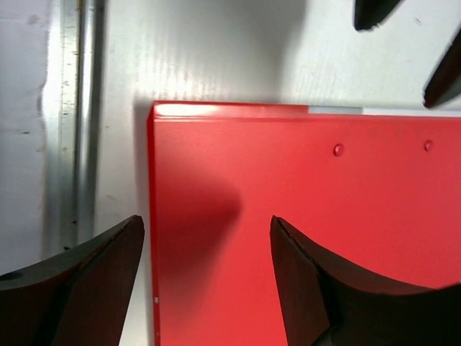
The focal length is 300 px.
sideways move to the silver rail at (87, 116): left by 2 in
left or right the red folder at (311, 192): right
